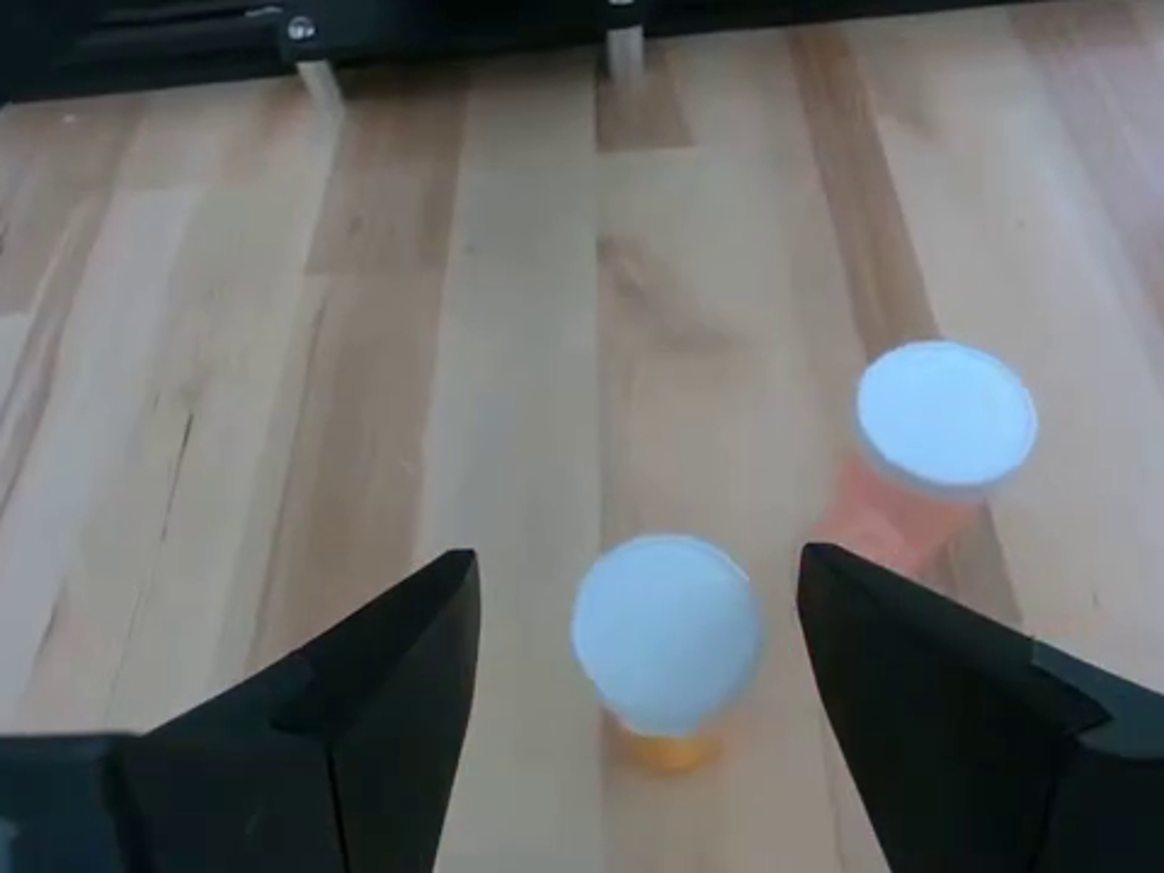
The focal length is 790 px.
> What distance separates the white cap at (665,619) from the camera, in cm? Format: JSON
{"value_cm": 10.7}
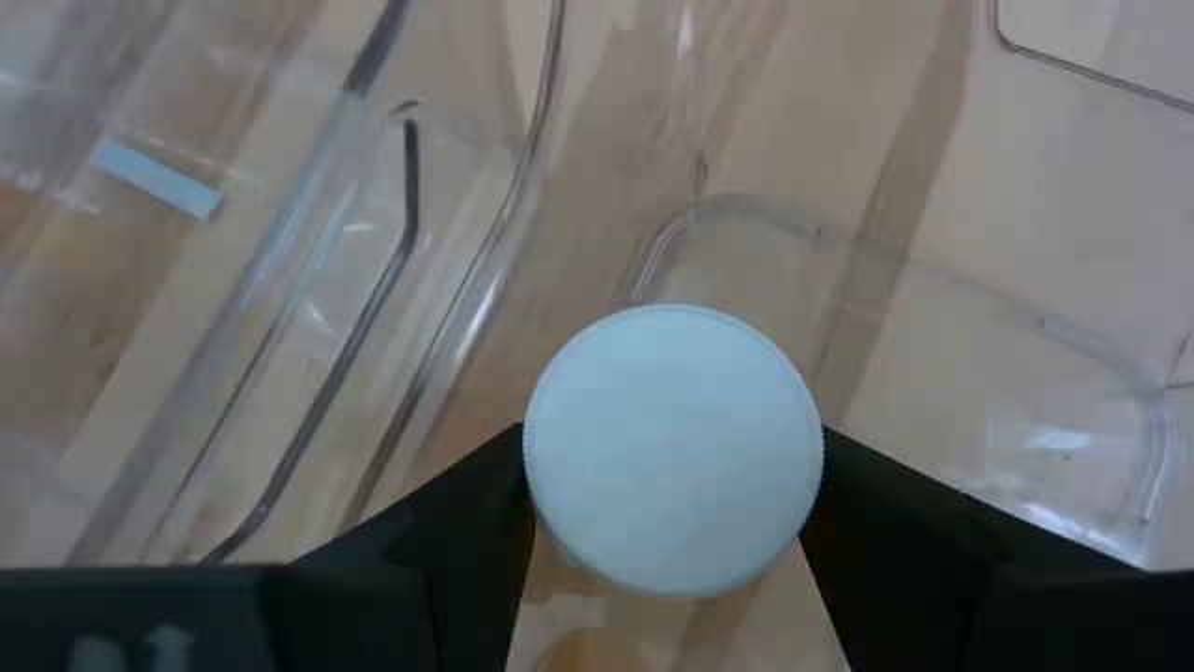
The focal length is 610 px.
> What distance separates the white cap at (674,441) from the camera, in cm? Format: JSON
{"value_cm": 8.8}
